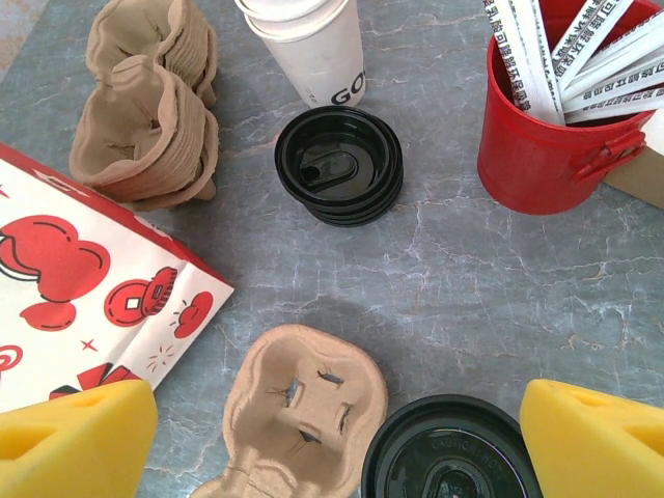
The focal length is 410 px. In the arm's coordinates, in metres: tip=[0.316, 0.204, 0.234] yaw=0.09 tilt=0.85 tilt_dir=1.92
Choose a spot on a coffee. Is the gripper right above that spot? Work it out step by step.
Coffee: at (449, 454)
Where the gripper would land: (421, 396)
Gap right in the picture ≈ 0.020 m
Gap up in the picture ≈ -0.025 m
Picture right, in the arm's axes = (cos(yaw), sin(yaw)) = (cos(0.09), sin(0.09)) = (0.996, 0.090)
Picture up, in the arm's axes = (-sin(yaw), cos(yaw)) = (-0.090, 0.996)
Move = gap right × picture right + gap up × picture up = 0.020 × (0.996, 0.090) + (-0.025) × (-0.090, 0.996) = (0.022, -0.023) m
Goal = tip + move = (0.316, 0.204) + (0.022, -0.023) = (0.338, 0.181) m
Distance to move = √(0.022² + (-0.023)²) = 0.032 m
Lined up (within 0.02 m)? 0.032 ≥ 0.02, so no
